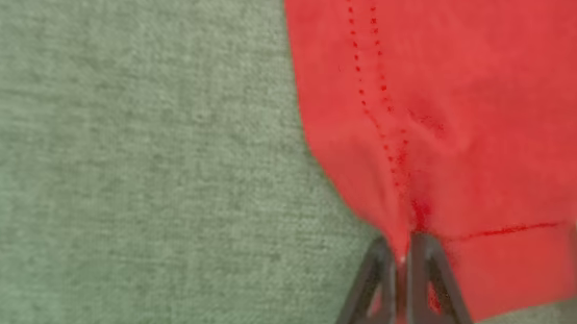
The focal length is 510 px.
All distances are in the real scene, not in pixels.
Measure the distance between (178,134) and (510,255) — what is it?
0.074m

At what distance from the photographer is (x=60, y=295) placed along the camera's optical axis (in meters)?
0.097

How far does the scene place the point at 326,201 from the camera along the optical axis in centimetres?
10.3

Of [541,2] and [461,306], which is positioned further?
[541,2]

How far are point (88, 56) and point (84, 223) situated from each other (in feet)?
0.101

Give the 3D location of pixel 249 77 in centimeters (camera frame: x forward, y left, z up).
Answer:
(10.6, 0.7, 1.6)

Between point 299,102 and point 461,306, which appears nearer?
point 461,306

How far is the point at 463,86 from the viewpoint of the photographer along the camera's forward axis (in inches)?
4.33

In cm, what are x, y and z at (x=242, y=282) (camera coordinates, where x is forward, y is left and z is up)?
(10.0, 0.9, -2.4)

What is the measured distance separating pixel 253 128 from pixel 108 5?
34 millimetres

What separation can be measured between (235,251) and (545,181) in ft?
0.233

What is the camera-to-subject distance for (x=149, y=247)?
99 millimetres

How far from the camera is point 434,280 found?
0.282ft

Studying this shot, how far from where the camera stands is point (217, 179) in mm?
102

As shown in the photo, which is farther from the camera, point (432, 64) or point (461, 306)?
point (432, 64)

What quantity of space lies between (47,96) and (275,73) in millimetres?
41

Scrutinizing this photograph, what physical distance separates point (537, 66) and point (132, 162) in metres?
0.090

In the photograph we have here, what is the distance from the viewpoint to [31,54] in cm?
10.3

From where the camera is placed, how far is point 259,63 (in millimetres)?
107

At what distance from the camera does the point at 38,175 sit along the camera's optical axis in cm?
10.0

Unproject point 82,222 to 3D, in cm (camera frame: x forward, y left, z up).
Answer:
(9.9, 3.7, -1.1)
